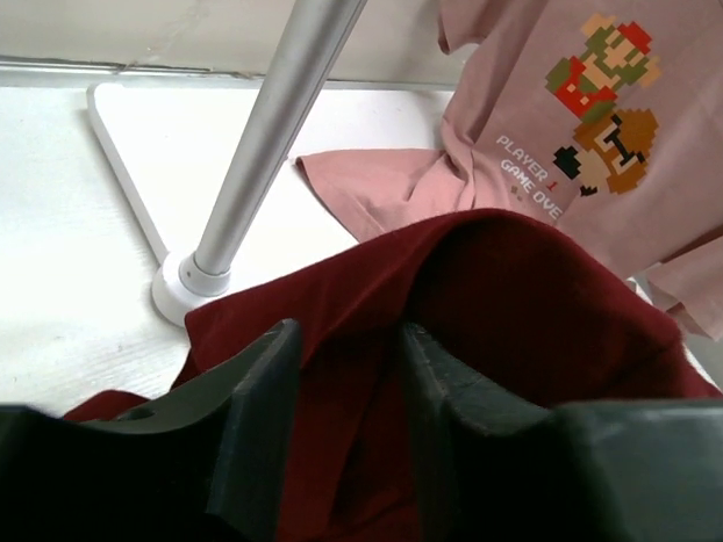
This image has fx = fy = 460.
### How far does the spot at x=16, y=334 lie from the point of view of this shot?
Estimated at 26.4 cm.

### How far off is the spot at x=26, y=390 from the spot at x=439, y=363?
Close to 25.9 cm.

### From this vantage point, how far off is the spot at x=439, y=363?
That's 10.0 cm.

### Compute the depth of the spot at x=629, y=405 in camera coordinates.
Looks like 3.4 cm.

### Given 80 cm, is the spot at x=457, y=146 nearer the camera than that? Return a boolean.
True

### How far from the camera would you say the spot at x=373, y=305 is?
Close to 13.0 cm.

